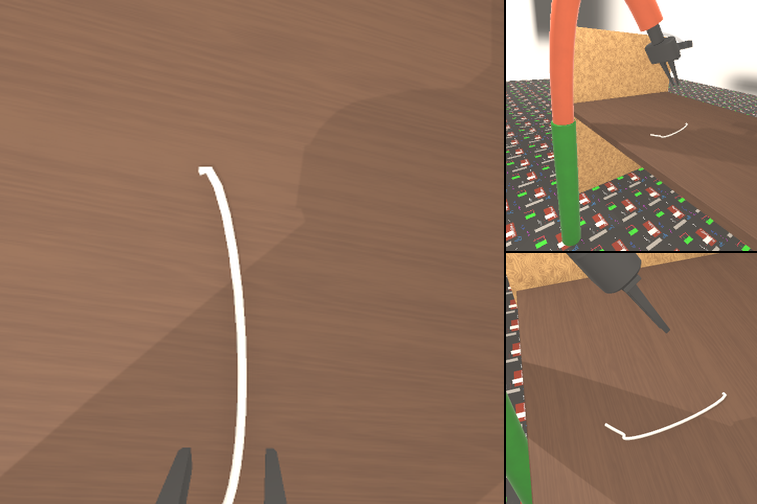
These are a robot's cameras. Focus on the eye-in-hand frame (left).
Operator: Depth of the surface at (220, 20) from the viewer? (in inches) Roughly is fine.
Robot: 12 in.
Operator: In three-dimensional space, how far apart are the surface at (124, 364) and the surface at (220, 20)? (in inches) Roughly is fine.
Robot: 8 in.
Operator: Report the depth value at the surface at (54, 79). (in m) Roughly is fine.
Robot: 0.29 m.
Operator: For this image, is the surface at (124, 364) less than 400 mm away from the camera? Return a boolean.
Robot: True
